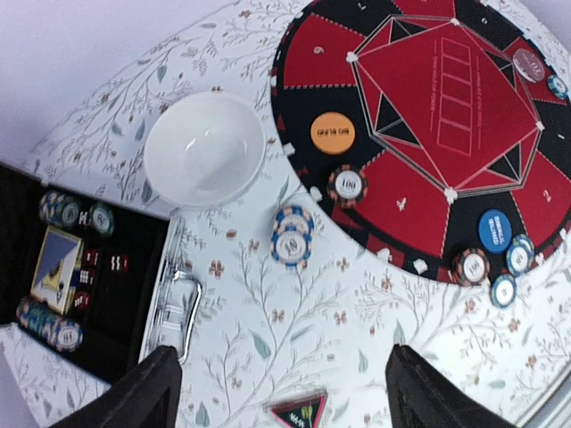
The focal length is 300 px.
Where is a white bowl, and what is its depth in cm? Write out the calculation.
Location: (205, 149)
Opposite edges: (160, 195), (249, 107)
Size in the image = √((249 - 160)² + (195 - 107)²) = 125 px
Actual size ≈ 11.6 cm
Depth = focal length · actual size / size in the image = 300 · 11.6 / 125 = 27.8 cm
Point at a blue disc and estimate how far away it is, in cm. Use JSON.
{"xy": [494, 229], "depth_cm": 28.7}
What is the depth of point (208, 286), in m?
0.303
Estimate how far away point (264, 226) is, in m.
0.312
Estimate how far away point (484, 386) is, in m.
0.255
